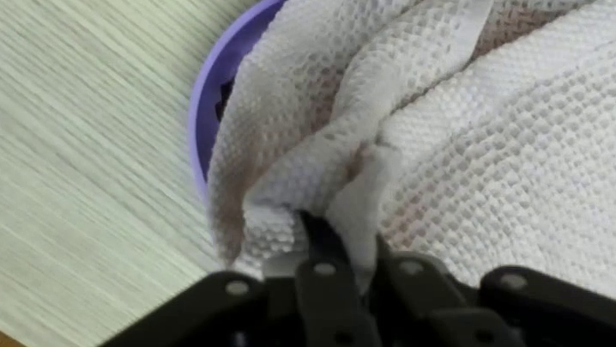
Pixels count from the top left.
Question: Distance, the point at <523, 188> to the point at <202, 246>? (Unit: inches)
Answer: 6.7

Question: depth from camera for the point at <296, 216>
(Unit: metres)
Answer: 0.163

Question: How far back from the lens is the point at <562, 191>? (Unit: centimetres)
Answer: 20.0

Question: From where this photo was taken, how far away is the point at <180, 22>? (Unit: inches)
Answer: 10.7

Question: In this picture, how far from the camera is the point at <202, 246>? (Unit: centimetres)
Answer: 31.5

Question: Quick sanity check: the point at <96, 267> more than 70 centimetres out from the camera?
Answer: nope

